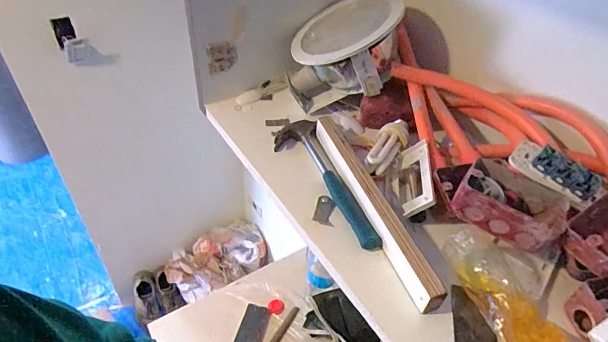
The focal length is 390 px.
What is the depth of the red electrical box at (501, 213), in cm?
42.8
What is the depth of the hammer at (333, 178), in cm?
52.9
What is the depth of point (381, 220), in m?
0.475
